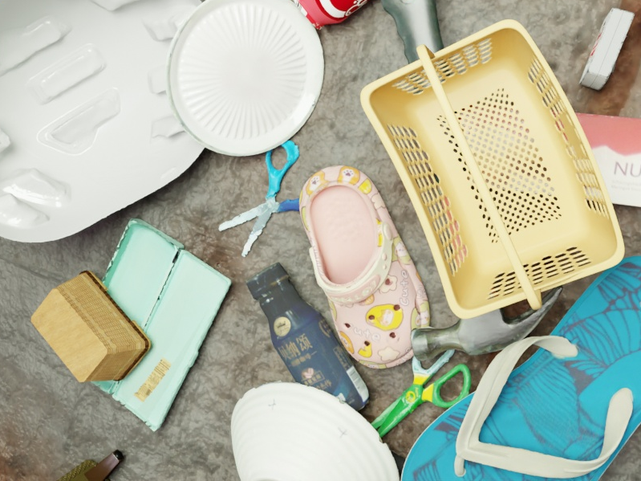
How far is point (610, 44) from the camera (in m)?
0.60
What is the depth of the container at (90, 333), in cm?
75.7
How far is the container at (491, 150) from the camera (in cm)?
52.4
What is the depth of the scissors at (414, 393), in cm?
69.7
